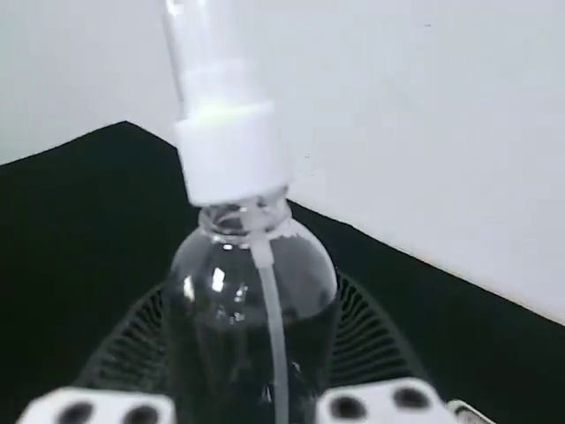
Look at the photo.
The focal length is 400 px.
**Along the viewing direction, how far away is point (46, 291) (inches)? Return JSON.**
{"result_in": 10.1}

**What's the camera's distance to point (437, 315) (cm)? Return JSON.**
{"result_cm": 26.1}

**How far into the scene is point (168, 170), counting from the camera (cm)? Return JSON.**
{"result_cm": 37.1}

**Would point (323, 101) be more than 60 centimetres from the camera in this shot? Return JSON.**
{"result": false}

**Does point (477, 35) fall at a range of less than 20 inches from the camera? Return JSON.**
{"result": true}

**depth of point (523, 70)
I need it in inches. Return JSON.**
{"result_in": 9.5}

